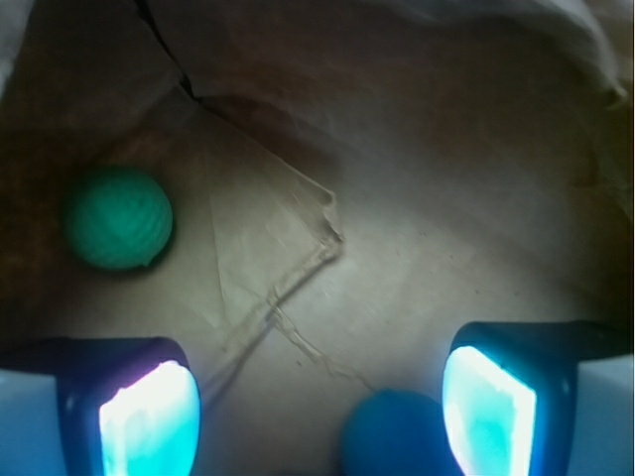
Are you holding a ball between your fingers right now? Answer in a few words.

No, nothing is held.

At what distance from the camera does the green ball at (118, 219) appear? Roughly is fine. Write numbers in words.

Eleven centimetres

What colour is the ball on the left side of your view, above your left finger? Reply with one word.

Green

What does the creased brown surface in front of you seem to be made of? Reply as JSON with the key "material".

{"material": "paper"}

